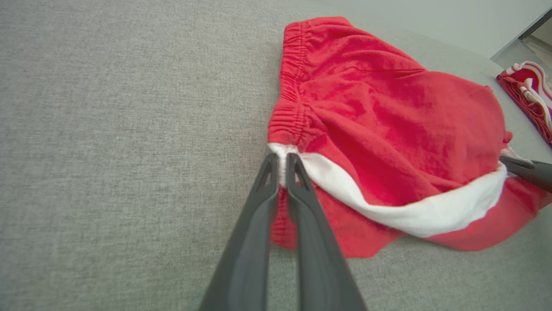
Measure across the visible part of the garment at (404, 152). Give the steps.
True size: about 22.7 cm
Opposite edges: (310, 20), (473, 250)
Size in the image = sqrt((473 - 310)^2 + (250 - 20)^2) = 282 px
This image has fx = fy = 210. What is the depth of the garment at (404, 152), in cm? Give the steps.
Distance from the camera = focal length * true size / size in the image = 210 * 22.7 / 282 = 16.9 cm
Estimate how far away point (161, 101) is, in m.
0.136
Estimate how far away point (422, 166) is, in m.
0.147
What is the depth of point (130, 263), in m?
0.094
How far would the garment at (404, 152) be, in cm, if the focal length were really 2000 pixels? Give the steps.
Distance from the camera = focal length * true size / size in the image = 2000 * 22.7 / 282 = 161.0 cm
